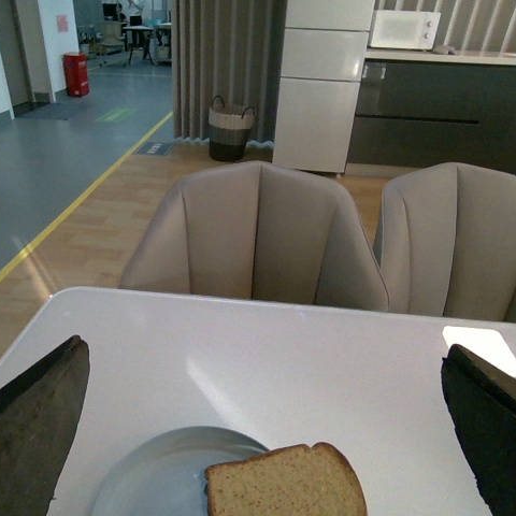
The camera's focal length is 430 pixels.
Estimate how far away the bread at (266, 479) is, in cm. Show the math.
True size ~ 14.4 cm
Edge pixels: (206, 479), (358, 479)
Size in pixels = 358 - 206 = 152 px
Depth = focal length * true size / size in pixels = 430 * 14.4 / 152 = 40.7 cm
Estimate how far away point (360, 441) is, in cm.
49.7
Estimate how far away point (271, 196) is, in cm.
80.4
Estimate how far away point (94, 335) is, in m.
0.658
